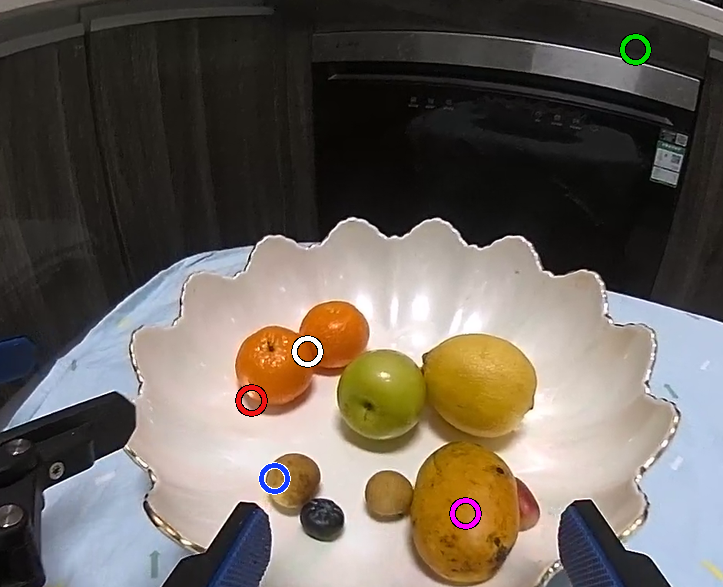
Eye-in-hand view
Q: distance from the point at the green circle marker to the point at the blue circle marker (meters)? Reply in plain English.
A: Roughly 0.676 m in a straight line.
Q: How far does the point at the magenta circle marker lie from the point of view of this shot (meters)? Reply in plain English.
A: Its depth is about 0.167 m.
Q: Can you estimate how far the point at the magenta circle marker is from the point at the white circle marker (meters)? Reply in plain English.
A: Close to 0.141 m.
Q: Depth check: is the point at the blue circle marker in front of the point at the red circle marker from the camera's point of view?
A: yes
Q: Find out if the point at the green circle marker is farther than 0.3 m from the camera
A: yes
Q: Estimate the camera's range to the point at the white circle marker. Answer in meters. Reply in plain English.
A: The depth is 0.277 m.
